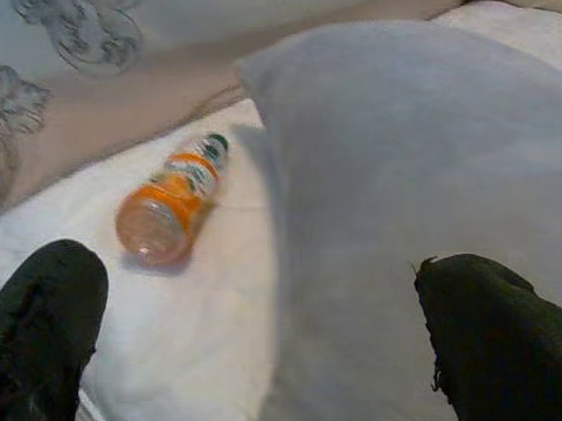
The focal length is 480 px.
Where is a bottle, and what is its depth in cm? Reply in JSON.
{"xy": [159, 218], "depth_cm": 34.3}
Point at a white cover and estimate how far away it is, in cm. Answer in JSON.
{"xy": [177, 375], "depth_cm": 30.4}
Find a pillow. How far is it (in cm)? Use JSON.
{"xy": [427, 139], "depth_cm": 23.8}
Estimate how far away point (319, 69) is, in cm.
33.8
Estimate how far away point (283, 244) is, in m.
0.364
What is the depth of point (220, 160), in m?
0.438
